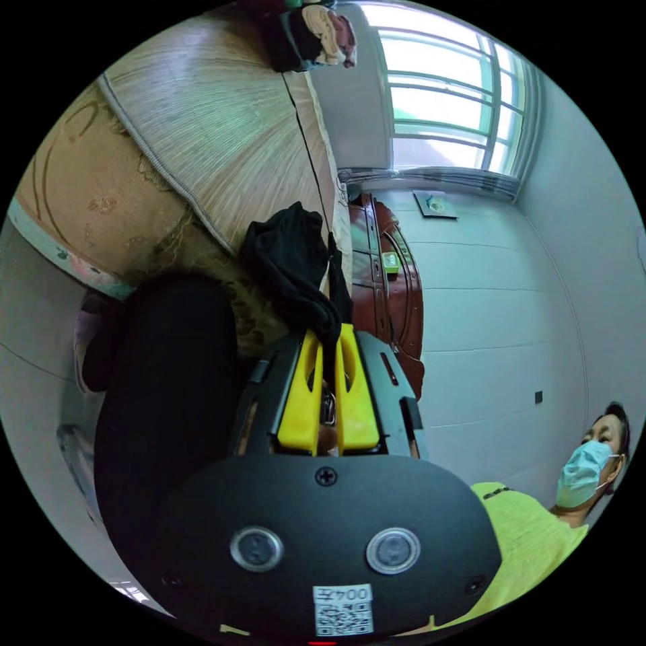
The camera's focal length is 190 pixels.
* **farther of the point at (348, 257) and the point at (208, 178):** The point at (348, 257)
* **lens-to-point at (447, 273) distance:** 1.63 m
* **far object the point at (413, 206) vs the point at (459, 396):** The point at (413, 206)
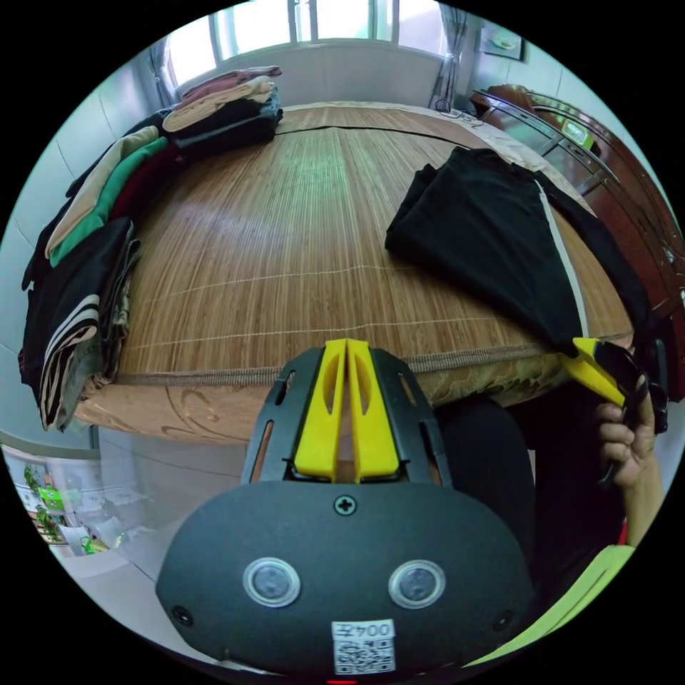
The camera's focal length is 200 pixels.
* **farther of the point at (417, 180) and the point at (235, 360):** The point at (417, 180)
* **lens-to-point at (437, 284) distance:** 0.22 m
